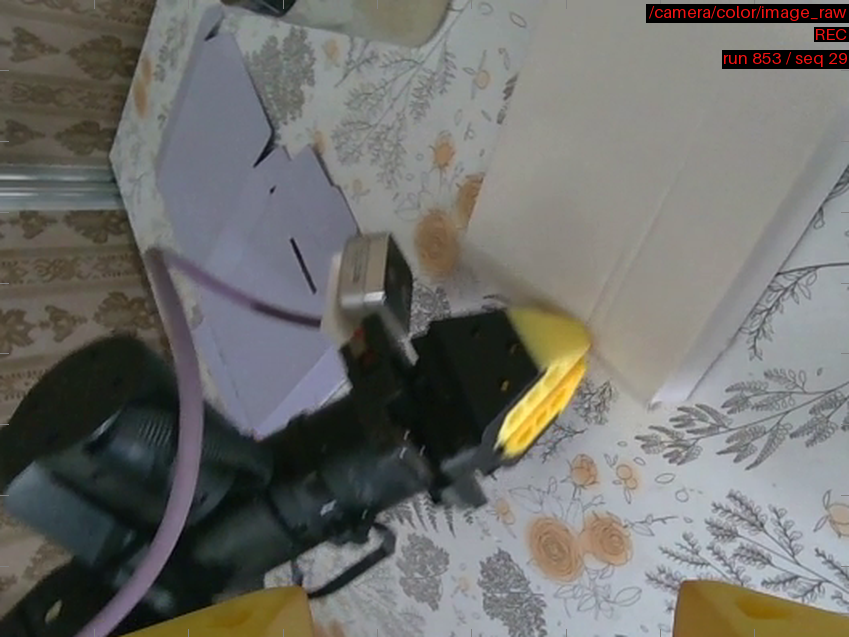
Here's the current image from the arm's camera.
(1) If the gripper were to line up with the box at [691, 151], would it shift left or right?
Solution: Right.
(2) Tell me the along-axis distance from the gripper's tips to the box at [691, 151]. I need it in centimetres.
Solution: 18.4 cm.
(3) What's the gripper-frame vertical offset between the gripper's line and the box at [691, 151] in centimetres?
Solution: 4.8 cm up.
